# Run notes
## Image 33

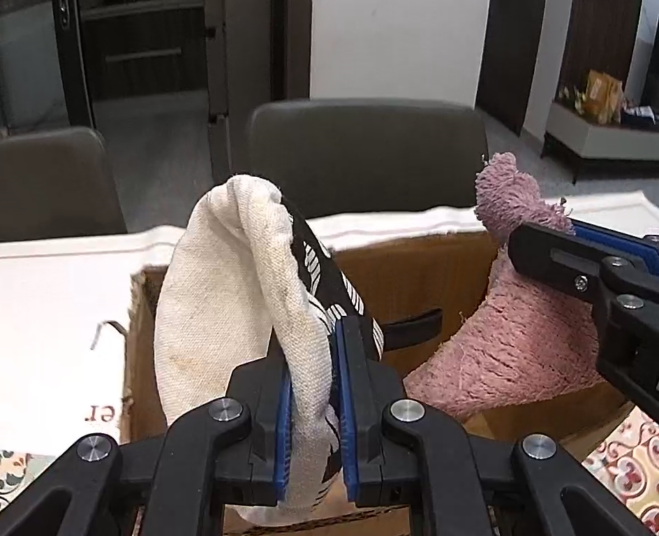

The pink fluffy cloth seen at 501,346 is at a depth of 14.3 centimeters.
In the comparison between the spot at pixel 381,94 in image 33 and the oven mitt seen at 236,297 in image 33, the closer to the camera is the oven mitt seen at 236,297 in image 33.
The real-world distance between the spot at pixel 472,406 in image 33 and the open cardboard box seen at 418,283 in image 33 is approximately 13.5 centimeters.
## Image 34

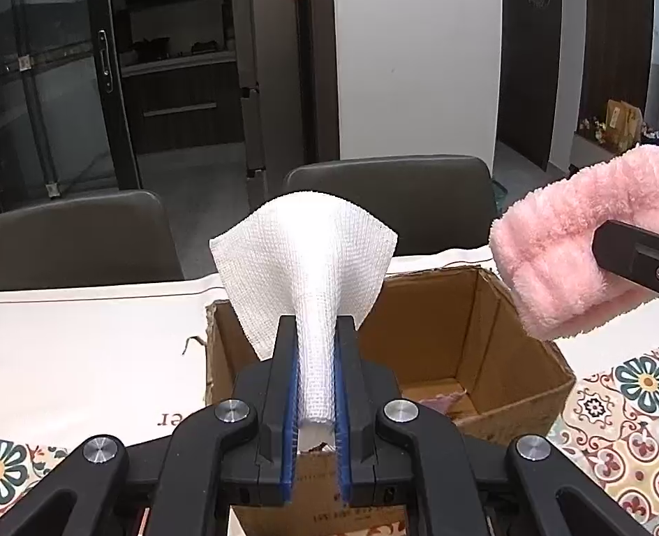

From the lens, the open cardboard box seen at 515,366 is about 32.0 centimeters away.
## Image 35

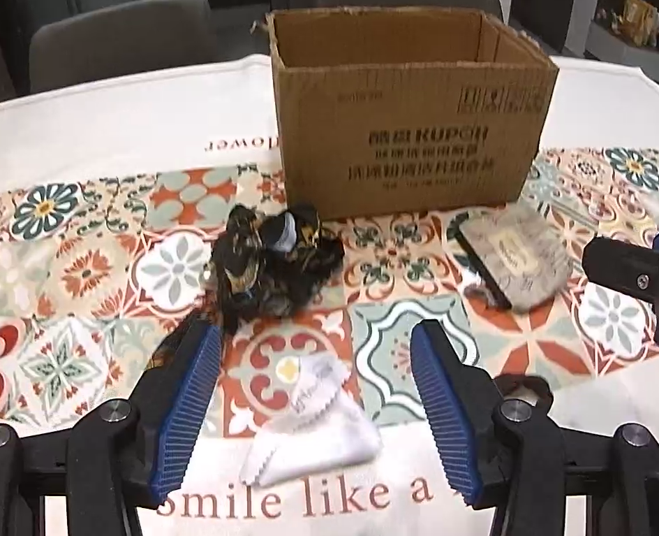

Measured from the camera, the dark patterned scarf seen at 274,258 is 29.4 centimeters away.
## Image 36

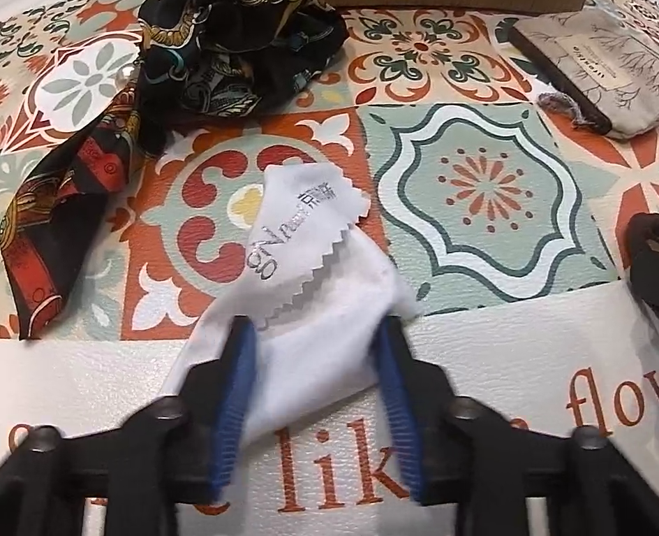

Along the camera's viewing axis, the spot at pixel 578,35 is 20.3 centimeters out.
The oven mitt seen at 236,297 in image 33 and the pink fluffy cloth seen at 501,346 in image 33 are 9.3 centimeters apart.
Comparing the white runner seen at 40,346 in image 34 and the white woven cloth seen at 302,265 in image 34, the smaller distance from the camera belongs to the white woven cloth.
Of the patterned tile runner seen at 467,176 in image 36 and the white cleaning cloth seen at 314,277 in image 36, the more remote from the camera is the patterned tile runner.
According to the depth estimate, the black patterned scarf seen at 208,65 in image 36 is 15.4 centimeters from the camera.
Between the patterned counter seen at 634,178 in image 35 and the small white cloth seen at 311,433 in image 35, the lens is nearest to the small white cloth.
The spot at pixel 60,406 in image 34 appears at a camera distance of 40.5 centimeters.
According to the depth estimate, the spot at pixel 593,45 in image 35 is 207.1 centimeters from the camera.
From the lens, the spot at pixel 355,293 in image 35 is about 33.9 centimeters away.
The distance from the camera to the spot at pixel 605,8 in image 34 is 185.8 centimeters.
